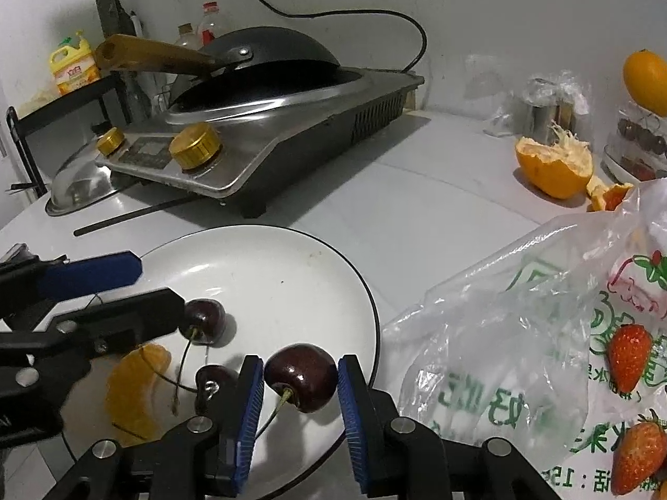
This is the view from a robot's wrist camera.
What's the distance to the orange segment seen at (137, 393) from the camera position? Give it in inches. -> 5.8 inches
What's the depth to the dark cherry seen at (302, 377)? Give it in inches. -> 4.3 inches
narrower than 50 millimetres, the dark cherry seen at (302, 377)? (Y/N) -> Y
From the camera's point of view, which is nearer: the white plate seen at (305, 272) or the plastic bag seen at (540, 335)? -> the plastic bag
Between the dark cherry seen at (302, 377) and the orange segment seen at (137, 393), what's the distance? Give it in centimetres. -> 9.7 centimetres
